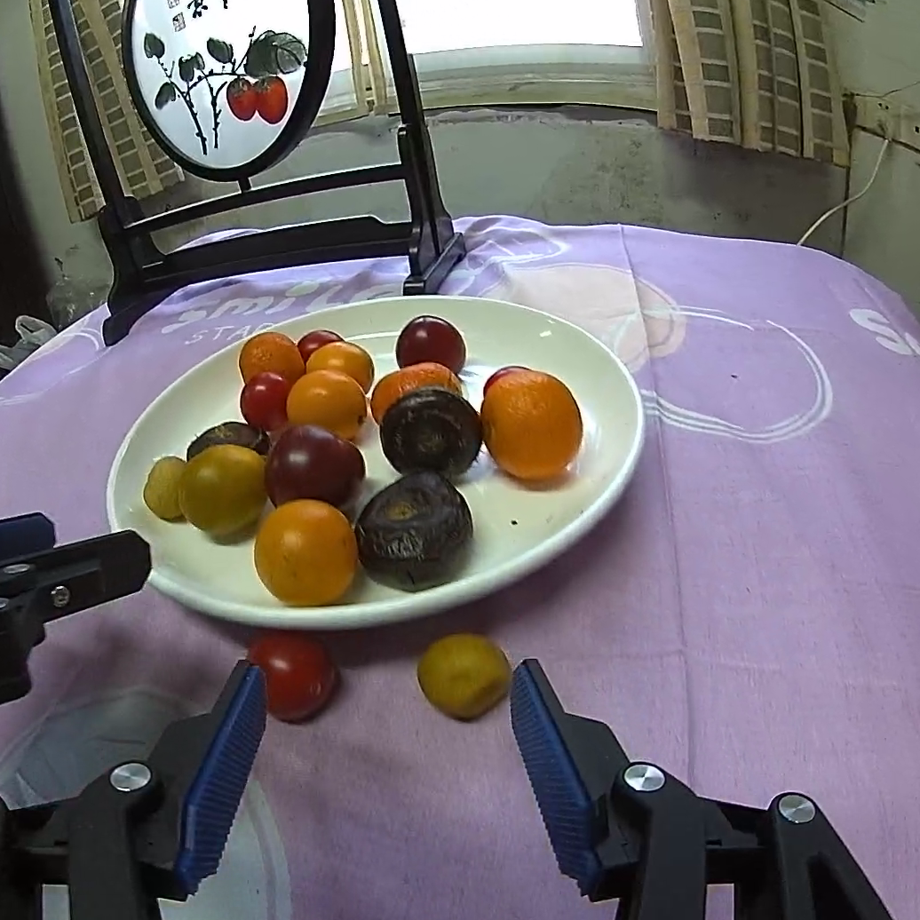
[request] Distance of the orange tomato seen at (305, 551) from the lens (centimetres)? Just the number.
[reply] 17.6
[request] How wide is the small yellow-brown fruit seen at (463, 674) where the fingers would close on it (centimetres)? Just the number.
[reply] 2.7
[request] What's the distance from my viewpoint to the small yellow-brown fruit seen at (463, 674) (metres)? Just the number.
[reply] 0.156
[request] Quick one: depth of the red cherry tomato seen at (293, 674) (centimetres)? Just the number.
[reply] 16.6
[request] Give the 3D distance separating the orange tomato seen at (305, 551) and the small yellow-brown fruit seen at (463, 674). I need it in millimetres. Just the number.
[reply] 64
